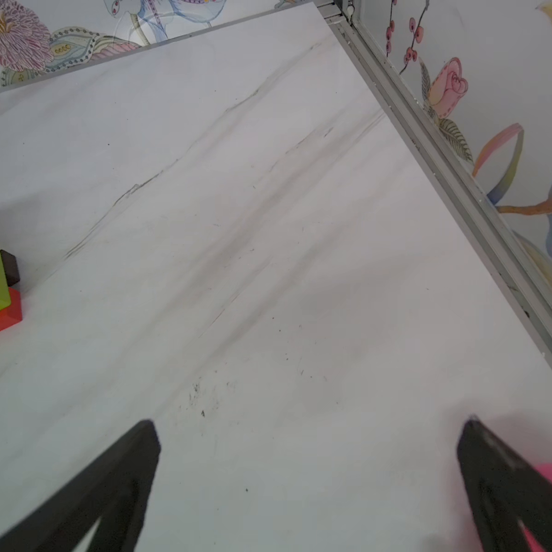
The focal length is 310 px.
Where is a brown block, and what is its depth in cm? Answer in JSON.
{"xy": [10, 267], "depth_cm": 28.5}
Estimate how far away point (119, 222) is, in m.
0.31
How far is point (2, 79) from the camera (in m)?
0.43
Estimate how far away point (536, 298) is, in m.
0.30
